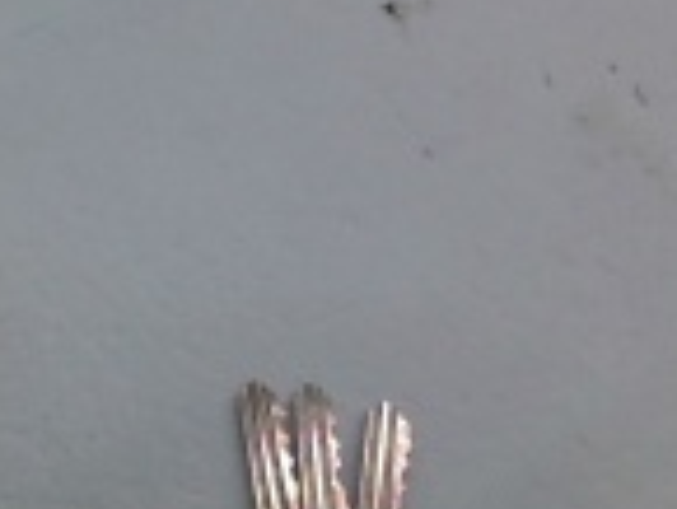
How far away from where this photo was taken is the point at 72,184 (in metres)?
0.20

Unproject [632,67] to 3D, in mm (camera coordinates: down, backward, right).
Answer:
(-44, -247, 67)

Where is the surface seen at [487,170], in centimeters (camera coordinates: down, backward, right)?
(-1.8, -22.1, 3.0)

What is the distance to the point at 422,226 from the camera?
0.687ft

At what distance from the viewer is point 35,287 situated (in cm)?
18.4

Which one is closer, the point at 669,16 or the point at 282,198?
the point at 282,198

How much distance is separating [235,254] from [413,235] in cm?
3.6

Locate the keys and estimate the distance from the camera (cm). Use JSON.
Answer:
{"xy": [268, 427], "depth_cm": 17.7}

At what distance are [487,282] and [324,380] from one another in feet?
0.13

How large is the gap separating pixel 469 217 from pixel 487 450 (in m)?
0.05

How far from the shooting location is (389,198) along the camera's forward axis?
0.695ft

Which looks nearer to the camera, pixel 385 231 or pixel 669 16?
pixel 385 231

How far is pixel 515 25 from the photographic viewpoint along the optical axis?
0.816 feet

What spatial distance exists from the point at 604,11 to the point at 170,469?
15.8 centimetres

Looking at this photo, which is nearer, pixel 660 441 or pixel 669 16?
pixel 660 441

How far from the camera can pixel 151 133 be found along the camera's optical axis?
210mm

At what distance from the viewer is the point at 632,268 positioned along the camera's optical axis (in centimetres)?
21.3

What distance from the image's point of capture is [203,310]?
0.19 m
